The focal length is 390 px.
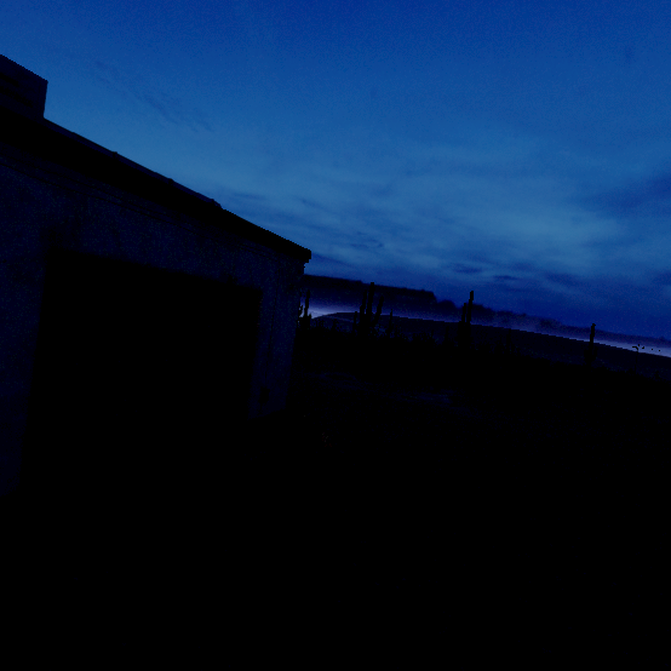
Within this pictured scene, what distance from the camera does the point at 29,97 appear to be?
4.08 m

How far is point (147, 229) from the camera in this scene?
15.1 feet

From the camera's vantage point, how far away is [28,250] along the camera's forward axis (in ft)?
11.5

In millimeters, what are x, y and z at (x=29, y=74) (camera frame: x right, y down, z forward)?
(-3377, -2823, 4043)

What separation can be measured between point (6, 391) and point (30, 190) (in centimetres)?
185

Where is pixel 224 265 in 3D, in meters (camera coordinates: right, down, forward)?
(-1.83, -1.09, 5.96)

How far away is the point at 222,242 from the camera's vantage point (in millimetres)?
5831

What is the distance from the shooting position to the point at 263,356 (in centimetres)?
731

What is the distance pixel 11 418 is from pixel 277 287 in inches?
179

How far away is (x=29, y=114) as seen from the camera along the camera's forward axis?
411cm

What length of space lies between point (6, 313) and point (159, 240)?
5.99 ft

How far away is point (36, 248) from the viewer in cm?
357

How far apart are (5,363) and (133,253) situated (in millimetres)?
1690

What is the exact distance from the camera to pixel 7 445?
361cm

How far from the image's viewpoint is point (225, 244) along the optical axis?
5910mm

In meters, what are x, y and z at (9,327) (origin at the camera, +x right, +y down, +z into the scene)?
(-3.01, -0.08, 3.47)

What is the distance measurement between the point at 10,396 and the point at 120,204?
87.1 inches
